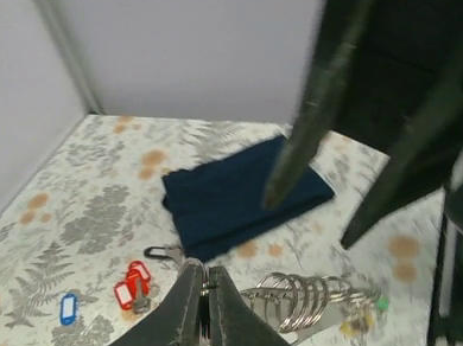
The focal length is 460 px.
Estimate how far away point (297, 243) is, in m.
0.629
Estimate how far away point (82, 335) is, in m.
0.603
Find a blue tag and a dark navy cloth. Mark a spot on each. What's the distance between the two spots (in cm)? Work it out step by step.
Blue tag: pixel (69, 305), depth ≈ 64.0 cm
Dark navy cloth: pixel (214, 198), depth ≈ 68.7 cm
Gap across the image ≈ 25.1 cm
Depth gap = 68.7 - 64.0 = 4.7 cm
Distance = √(gap across the image² + depth gap²) = √(25.1² + 4.7²) = 25.5 cm
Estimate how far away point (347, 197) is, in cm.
66.6
